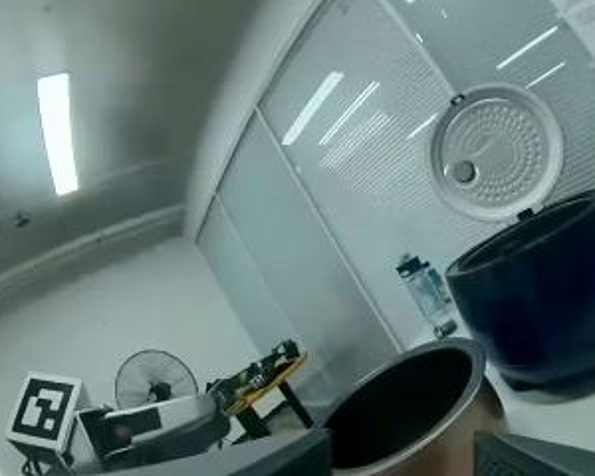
What's the depth of the spot at (425, 121) in this frame?
A. 1.24 m
B. 3.42 m
C. 2.06 m
A. 1.24 m
Depth estimate for the spot at (248, 276), please.
A. 6.34 m
B. 4.39 m
C. 2.10 m
D. 3.04 m
D. 3.04 m
Measure the spot at (252, 421) to the spot at (248, 276), straight line.
A. 1.45 m
B. 0.55 m
C. 0.89 m
A. 1.45 m
Quick one: depth of the spot at (445, 246)?
A. 1.33 m
B. 0.91 m
A. 1.33 m
In terms of distance from the camera, by what margin does the spot at (167, 278) exceed the spot at (260, 155)?
A. 2.57 m
B. 0.68 m
C. 1.32 m
C. 1.32 m
